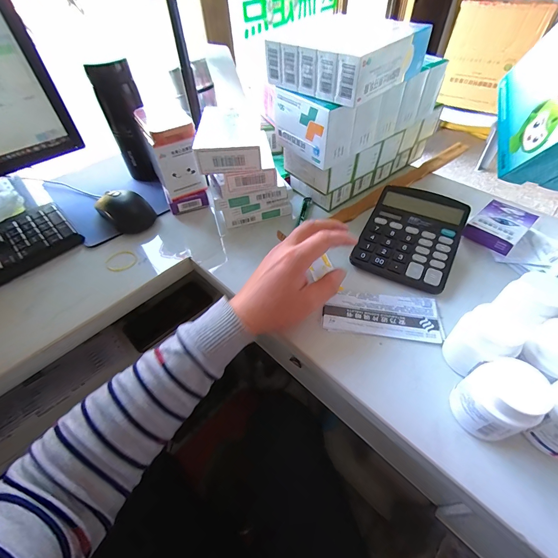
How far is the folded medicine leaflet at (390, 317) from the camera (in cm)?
33.4
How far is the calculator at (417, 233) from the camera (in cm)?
39.7
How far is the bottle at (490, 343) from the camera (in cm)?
27.5
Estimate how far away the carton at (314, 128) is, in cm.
35.9
